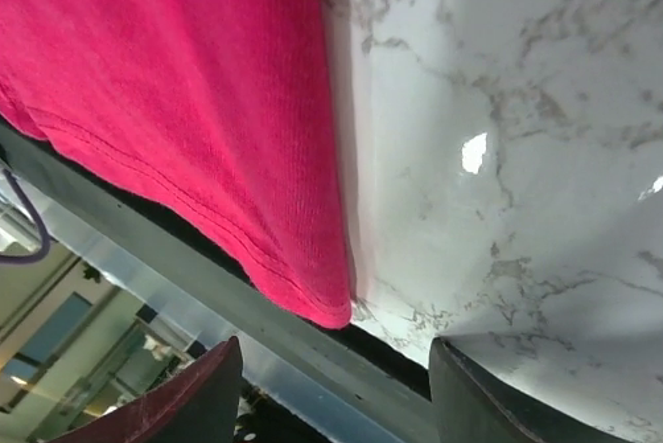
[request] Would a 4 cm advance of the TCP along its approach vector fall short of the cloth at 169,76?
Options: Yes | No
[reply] No
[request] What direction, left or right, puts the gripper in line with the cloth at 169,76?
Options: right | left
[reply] left
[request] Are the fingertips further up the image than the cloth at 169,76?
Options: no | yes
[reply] no
